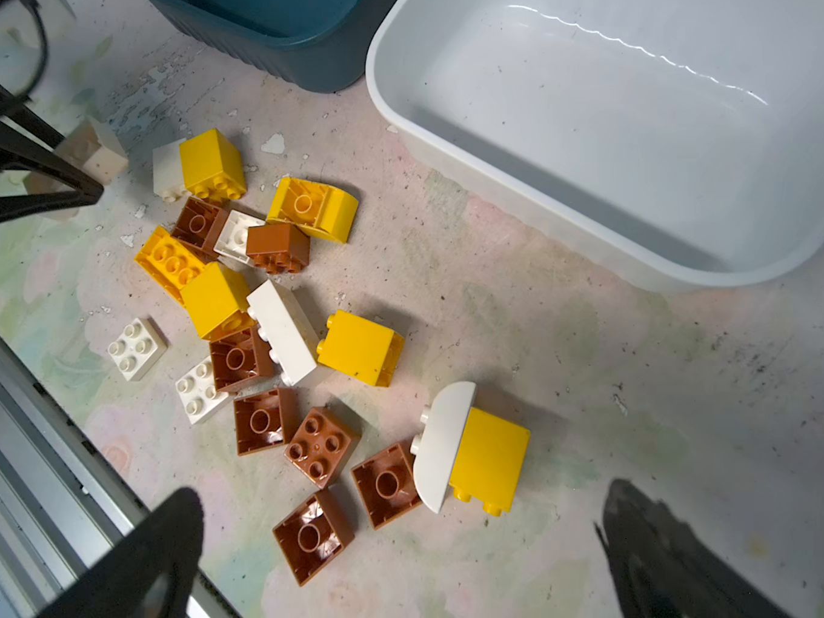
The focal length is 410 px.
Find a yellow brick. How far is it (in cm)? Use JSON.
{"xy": [492, 445], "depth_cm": 20.7}
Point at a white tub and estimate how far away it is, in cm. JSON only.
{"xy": [654, 91], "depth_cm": 26.8}
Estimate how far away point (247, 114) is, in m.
0.343
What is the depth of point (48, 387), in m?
0.317
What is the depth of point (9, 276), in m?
0.357
